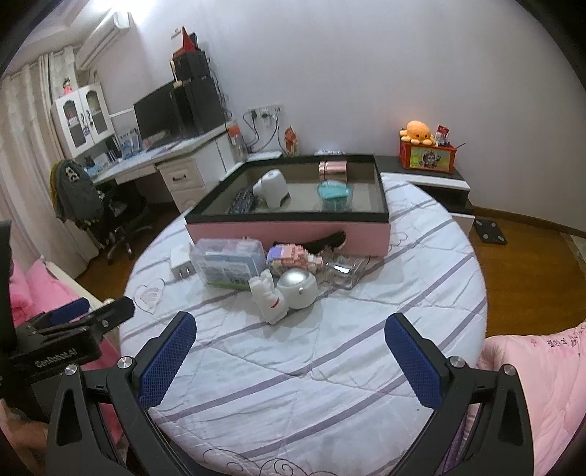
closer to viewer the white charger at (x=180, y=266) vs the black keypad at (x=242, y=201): The white charger
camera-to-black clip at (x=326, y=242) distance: 0.259 m
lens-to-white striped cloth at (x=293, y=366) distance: 0.193 m
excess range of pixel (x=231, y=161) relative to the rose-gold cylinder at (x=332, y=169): 1.021 m
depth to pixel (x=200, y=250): 0.259 m
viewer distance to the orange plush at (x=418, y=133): 0.962 m
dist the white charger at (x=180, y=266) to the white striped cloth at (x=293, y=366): 0.218 m
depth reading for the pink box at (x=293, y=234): 0.279 m
